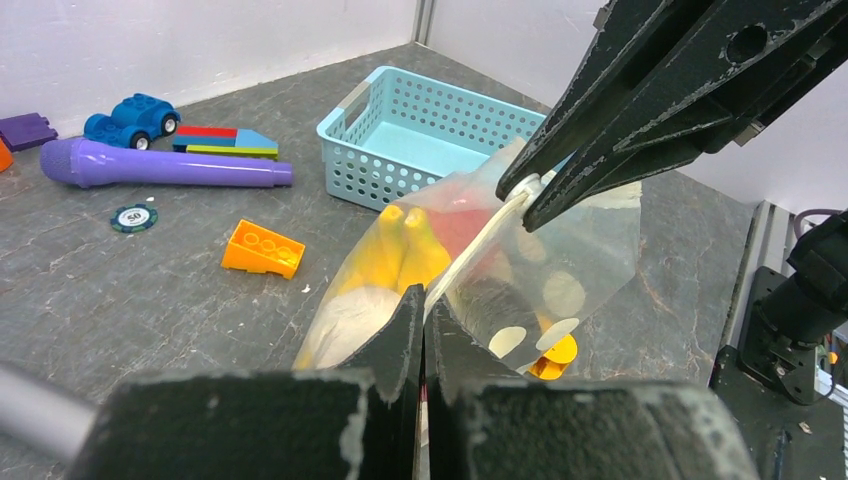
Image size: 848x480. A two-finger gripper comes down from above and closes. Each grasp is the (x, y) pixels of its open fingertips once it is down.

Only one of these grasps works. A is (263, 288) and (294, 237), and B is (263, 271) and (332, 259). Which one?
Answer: A

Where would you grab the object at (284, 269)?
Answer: [[216, 261], [304, 273]]

